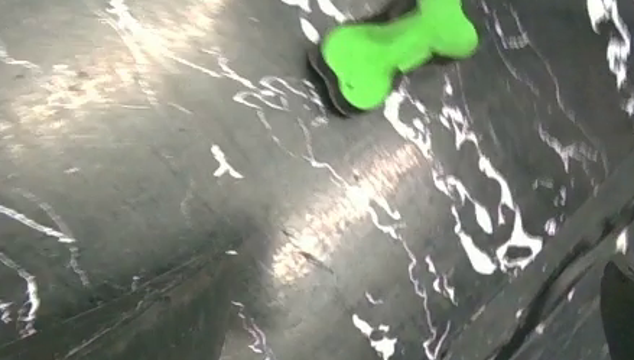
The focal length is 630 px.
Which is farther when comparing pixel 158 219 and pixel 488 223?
pixel 488 223

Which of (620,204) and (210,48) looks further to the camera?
(620,204)

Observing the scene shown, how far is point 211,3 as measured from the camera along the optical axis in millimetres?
263

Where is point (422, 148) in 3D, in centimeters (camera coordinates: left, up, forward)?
(-5.0, 1.5, 29.1)

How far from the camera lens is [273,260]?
0.27 meters

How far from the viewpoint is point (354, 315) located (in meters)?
0.28

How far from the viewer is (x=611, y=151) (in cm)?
32.9

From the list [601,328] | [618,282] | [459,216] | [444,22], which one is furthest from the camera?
[601,328]

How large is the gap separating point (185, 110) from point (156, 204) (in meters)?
0.04

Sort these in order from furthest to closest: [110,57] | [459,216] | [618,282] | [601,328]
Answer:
[601,328]
[459,216]
[110,57]
[618,282]

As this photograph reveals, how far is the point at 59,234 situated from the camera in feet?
0.80

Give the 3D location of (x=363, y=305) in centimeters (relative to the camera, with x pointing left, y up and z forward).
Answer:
(-2.1, -5.6, 28.0)

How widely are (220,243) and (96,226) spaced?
0.150 feet

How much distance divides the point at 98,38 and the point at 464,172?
0.546 ft

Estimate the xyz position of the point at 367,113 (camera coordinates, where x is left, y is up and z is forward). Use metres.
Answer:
(-0.024, 0.030, 0.283)

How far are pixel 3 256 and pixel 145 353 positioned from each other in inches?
5.95

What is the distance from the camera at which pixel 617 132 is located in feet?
1.08

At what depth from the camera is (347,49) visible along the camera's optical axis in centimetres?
25.9

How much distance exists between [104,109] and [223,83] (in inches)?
1.78

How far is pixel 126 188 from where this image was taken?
0.25 m

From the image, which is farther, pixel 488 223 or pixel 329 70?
pixel 488 223

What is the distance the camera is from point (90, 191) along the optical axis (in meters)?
0.25

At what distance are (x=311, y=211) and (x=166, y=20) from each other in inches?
3.75
